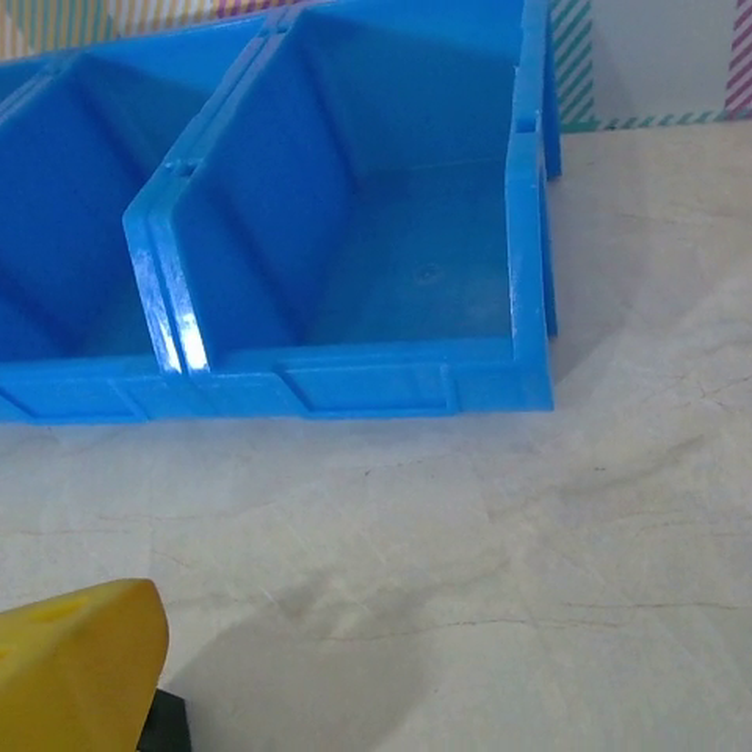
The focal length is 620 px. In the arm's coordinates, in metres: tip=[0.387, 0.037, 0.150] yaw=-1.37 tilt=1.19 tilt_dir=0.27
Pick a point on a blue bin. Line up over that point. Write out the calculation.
Blue bin: at (318, 176)
Going straight down, the gripper lands: below the image
Offset right in the image ~ -0.099 m
Offset up in the image ~ 0.287 m
Image right, in the arm's axes = (cos(yaw), sin(yaw)) = (cos(-1.37), sin(-1.37)) = (0.199, -0.980)
Image up, in the arm's axes = (-sin(yaw), cos(yaw)) = (0.980, 0.199)
Move = offset right * image right + offset up * image up = -0.099 * (0.199, -0.980) + 0.287 * (0.980, 0.199) = (0.262, 0.154) m
Target = tip + move = (0.387, 0.037) + (0.262, 0.154) = (0.649, 0.191) m
Length of the move = sqrt(0.262**2 + 0.154**2) = 0.304 m
Lined up before the move (within 0.02 m)? 0.304 >= 0.02, so no
